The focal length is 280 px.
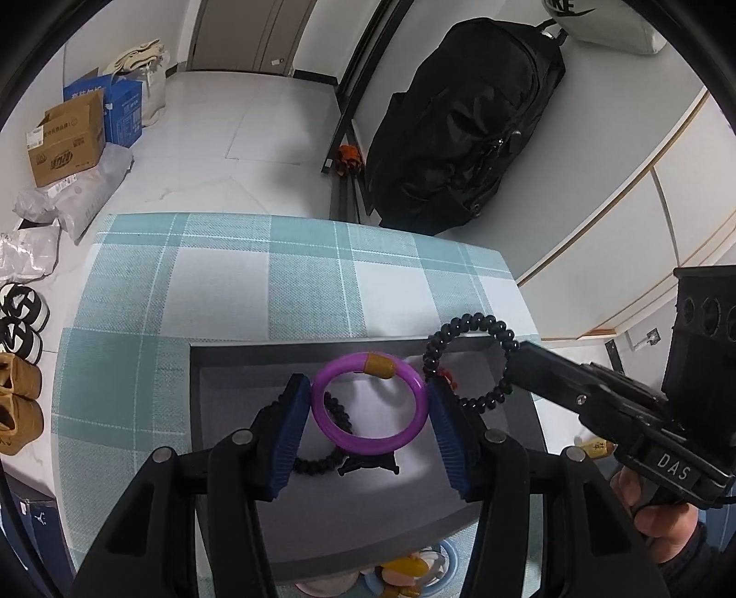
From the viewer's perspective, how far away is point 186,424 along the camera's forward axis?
0.270 ft

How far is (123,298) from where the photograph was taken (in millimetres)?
140

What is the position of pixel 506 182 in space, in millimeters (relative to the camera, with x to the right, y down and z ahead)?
(239, -226, 409)

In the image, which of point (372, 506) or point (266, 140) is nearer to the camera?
point (372, 506)

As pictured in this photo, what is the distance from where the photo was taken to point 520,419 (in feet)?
0.51

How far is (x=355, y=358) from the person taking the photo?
0.11 meters

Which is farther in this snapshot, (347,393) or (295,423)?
(347,393)

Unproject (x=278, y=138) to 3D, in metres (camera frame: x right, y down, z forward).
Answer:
(-0.389, -0.768, 1.030)

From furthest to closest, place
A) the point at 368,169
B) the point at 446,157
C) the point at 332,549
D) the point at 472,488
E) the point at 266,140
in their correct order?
the point at 266,140 → the point at 368,169 → the point at 446,157 → the point at 332,549 → the point at 472,488

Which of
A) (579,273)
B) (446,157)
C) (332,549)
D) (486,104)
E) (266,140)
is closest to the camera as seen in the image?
(332,549)

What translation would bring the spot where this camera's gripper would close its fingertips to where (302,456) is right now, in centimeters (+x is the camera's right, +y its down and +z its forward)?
(-3.7, 4.6, 1.3)

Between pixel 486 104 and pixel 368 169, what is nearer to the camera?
pixel 486 104

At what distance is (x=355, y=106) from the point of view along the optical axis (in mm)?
784

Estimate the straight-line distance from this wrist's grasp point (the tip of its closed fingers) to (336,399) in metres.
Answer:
0.04

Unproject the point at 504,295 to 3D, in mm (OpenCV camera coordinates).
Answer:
(156, -21, 296)

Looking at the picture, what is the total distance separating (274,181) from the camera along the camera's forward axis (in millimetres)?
878

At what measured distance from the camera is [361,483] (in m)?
0.15

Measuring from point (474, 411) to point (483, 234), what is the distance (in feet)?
1.49

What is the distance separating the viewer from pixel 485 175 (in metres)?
0.36

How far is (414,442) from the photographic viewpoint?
0.17 metres

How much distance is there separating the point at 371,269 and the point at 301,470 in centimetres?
16.6

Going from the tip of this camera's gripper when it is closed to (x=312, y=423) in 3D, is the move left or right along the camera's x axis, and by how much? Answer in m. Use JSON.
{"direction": "left", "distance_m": 0.032}

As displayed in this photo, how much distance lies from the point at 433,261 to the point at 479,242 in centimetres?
26.0

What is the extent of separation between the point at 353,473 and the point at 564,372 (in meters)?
0.13

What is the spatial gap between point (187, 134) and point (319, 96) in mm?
1038

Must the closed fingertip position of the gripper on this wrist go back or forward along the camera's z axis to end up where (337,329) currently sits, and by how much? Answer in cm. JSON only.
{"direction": "forward", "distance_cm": 6.9}

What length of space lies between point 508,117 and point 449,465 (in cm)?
39.9
